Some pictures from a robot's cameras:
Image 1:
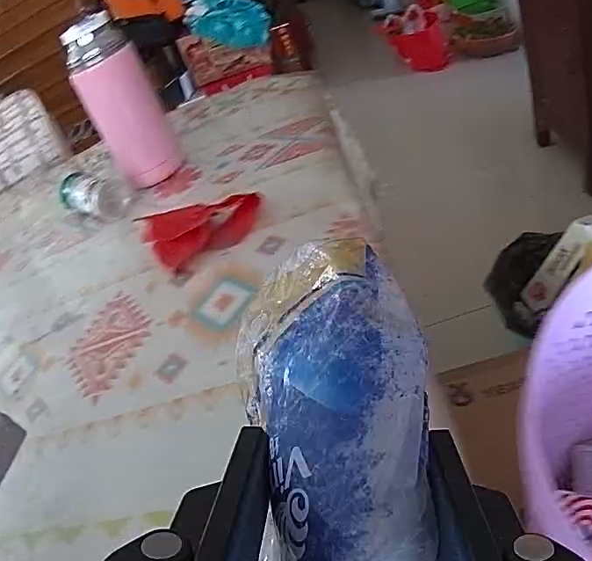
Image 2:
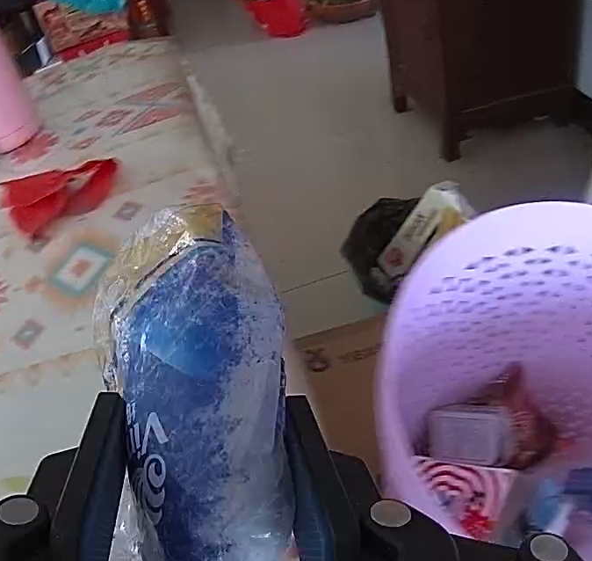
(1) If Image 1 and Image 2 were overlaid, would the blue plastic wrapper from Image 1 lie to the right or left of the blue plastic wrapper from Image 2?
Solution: Right
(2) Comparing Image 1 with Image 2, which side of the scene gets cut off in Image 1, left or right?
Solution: Right
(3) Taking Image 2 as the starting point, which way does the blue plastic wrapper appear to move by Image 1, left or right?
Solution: Right
